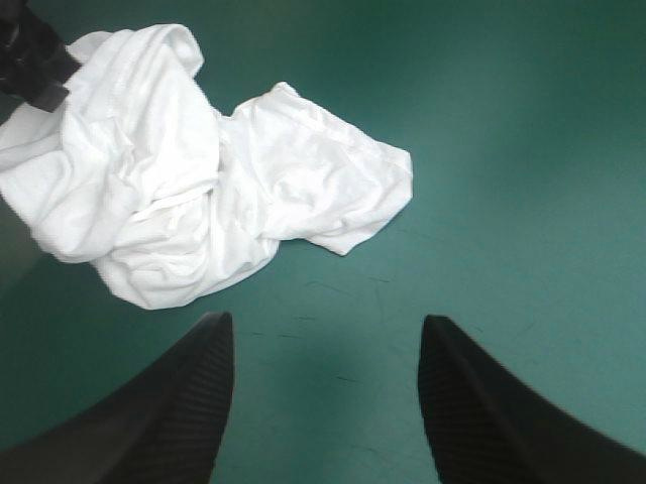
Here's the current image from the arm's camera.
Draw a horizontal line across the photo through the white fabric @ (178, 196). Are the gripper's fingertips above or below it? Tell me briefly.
The gripper's fingertips appear below the white fabric @ (178, 196) in the photo.
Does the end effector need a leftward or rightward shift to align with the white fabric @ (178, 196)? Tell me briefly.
I'd say left.
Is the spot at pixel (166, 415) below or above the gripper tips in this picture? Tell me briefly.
The spot at pixel (166, 415) appears below the gripper tips in the picture.
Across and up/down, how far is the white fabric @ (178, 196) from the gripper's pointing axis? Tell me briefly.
Go 0.111 m left and 0.045 m down.
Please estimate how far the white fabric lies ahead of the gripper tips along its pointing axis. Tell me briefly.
0.257 m forward.
